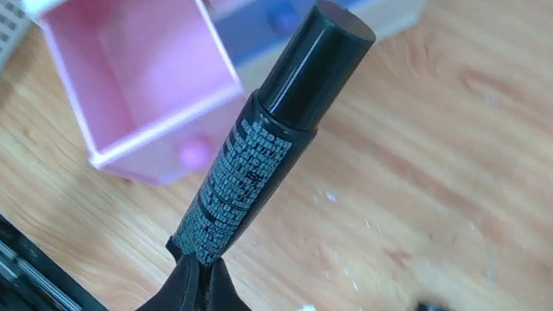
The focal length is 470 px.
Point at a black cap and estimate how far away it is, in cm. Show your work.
Pixel: (333, 38)
Edge pixels: (277, 119), (351, 13)
Span in the image = sqrt((351 - 277)**2 + (119 - 13)**2) = 129 px
True span ~ 2.7 cm
Distance = focal length * true span / span in the image = 470 * 2.7 / 129 = 9.8 cm
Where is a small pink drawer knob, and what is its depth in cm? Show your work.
Pixel: (196, 150)
Edge pixels: (180, 161), (212, 148)
Span in the image = sqrt((212 - 180)**2 + (161 - 148)**2) = 35 px
True span ~ 1.8 cm
Distance = focal length * true span / span in the image = 470 * 1.8 / 35 = 24.2 cm
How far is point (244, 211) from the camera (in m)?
0.125
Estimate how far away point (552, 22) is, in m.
0.378
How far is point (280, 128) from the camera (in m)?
0.107
